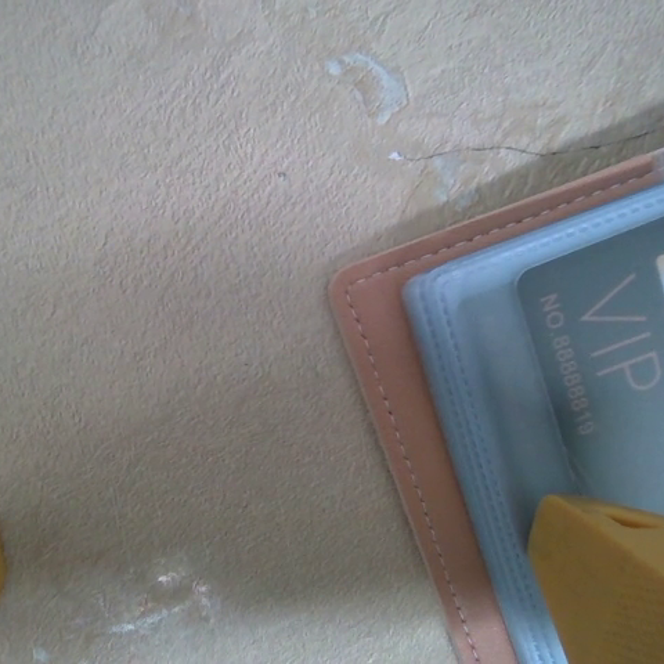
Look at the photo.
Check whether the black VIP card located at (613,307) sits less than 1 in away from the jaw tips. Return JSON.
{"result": false}
